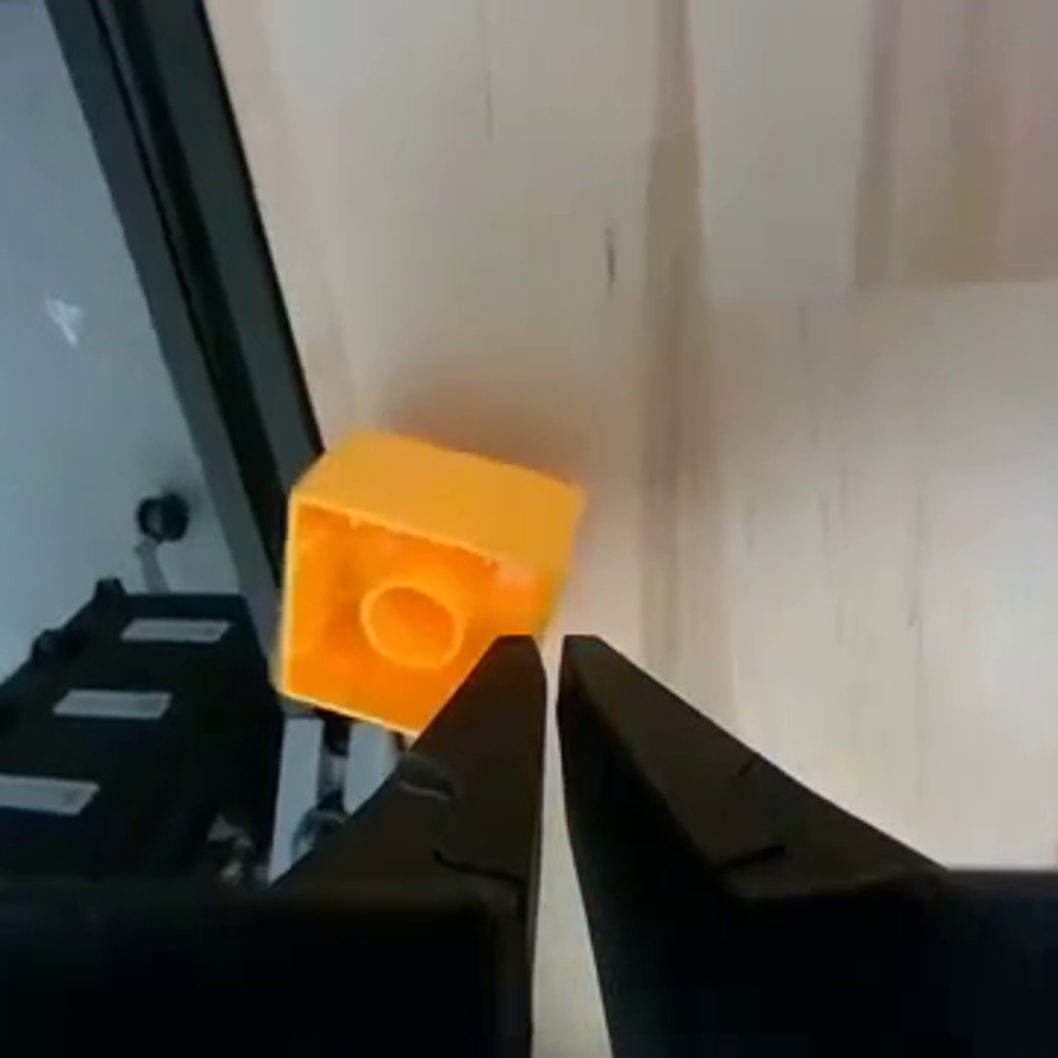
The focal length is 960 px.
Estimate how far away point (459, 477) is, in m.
0.121
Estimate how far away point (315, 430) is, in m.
0.137
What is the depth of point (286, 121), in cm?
11.4
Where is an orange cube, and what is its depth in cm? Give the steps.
Pixel: (415, 577)
Edge pixels: (378, 724), (452, 448)
Span in the image = sqrt((452 - 378)^2 + (724 - 448)^2) = 286 px
True span: about 3.6 cm
Distance from the camera = focal length * true span / span in the image = 960 * 3.6 / 286 = 12.1 cm
